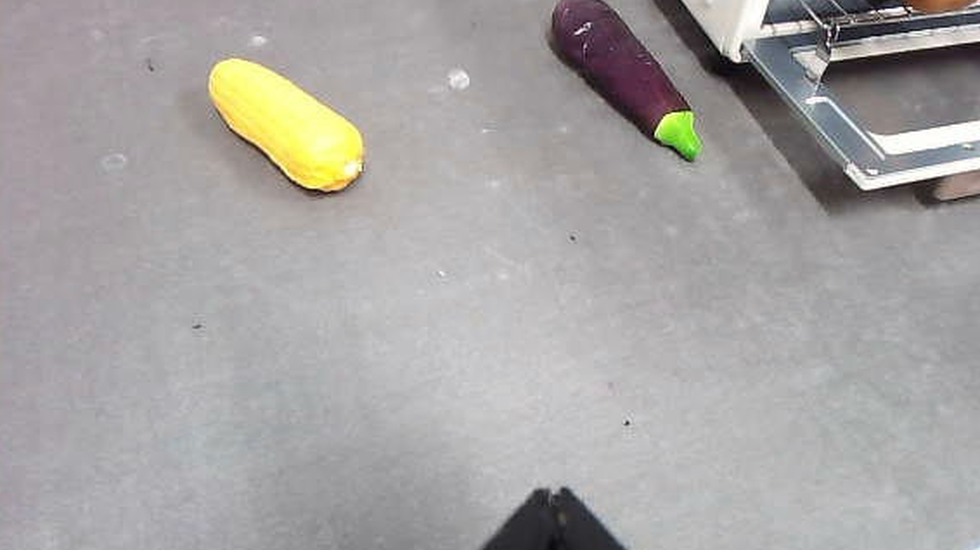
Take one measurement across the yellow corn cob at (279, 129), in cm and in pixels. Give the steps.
Real span: about 4.3 cm
Edge pixels: (264, 151), (305, 93)
Span in the image = sqrt((305 - 264)^2 + (151 - 93)^2) = 71 px
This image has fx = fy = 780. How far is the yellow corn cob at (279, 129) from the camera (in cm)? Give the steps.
Distance = focal length * real span / span in the image = 780 * 4.3 / 71 = 47.2 cm
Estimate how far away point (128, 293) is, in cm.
42.9
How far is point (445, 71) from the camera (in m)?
0.57
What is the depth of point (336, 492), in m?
0.37
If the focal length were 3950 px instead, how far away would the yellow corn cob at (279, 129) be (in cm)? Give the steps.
Distance = focal length * real span / span in the image = 3950 * 4.3 / 71 = 239.2 cm
